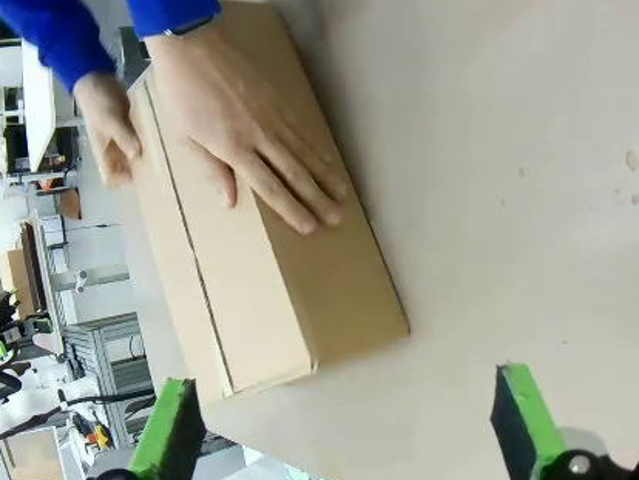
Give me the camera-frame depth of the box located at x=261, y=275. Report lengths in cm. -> Its depth is about 44.0 centimeters.
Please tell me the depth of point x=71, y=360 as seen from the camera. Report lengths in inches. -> Roughly 100.1 inches from the viewpoint.
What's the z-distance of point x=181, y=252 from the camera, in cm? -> I'd estimate 55.5 centimeters.
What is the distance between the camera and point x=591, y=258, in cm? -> Estimated at 31.5 centimeters.
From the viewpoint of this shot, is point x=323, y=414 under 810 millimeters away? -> yep
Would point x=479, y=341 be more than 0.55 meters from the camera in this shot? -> nope
